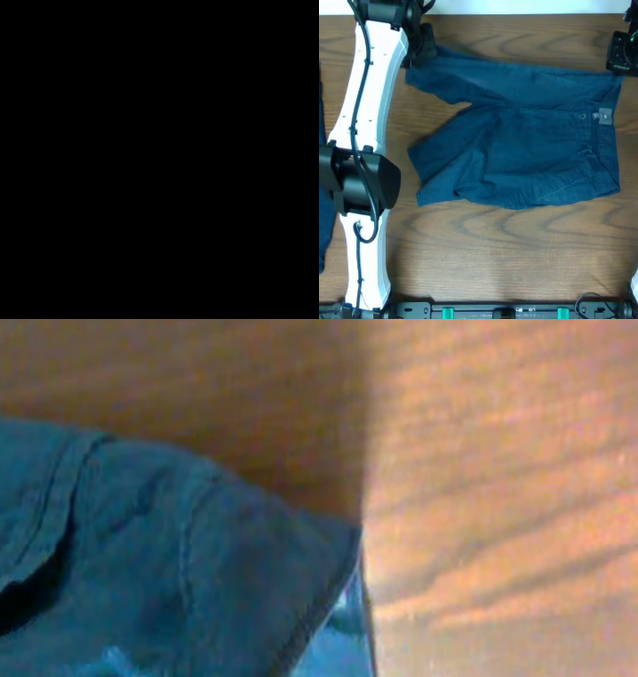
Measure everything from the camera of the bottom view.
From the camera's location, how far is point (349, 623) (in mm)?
257

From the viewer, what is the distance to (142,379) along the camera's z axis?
235 millimetres

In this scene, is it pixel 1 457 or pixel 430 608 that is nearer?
pixel 1 457

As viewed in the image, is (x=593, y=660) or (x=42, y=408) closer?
(x=42, y=408)

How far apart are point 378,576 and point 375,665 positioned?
0.134 feet

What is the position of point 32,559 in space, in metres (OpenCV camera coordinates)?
(-0.116, 0.025, 0.233)

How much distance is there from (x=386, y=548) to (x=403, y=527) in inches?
0.43

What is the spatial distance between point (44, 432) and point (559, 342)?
0.200 meters

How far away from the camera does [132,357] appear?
0.233 metres

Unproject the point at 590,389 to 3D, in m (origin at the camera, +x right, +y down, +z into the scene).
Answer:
(0.098, -0.040, 0.246)

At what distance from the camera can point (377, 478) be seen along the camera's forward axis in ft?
0.820

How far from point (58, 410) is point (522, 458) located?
183 mm

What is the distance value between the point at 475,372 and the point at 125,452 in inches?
5.42

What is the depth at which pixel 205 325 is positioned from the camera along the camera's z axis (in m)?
0.232

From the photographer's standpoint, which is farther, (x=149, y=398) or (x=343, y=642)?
(x=343, y=642)

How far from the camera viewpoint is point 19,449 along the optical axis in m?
0.236

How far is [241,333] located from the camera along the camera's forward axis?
9.18 inches

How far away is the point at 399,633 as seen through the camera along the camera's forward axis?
0.266 meters

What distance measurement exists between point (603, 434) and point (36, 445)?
0.221 metres

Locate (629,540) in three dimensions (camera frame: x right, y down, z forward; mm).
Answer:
(120, 17, 261)

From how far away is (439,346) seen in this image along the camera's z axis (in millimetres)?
239
